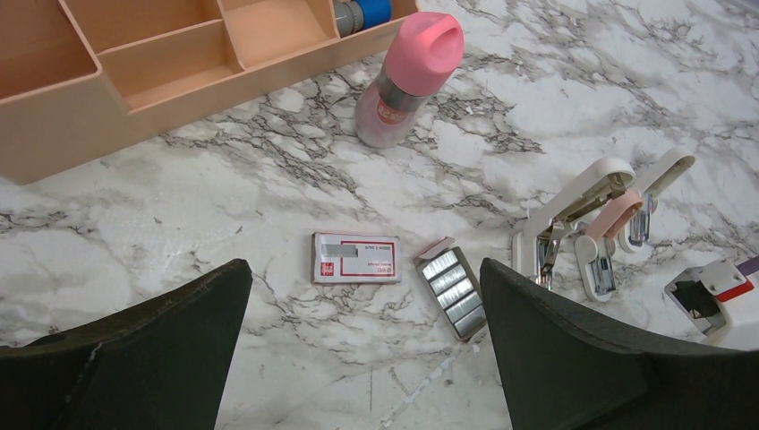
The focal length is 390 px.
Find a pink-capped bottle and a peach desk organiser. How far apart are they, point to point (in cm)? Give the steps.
Pink-capped bottle: pixel (425, 53), depth ≈ 21.9 cm
Peach desk organiser: pixel (119, 67), depth ≈ 24.6 cm
Gap in the image plane ≈ 19.4 cm
Depth gap = 24.6 - 21.9 = 2.7 cm
Straight-line distance = sqrt(gap in the image plane^2 + depth gap^2) = sqrt(19.4^2 + 2.7^2) = 19.6 cm
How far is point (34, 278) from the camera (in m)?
0.246
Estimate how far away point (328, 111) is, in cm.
33.4
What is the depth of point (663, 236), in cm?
42.8
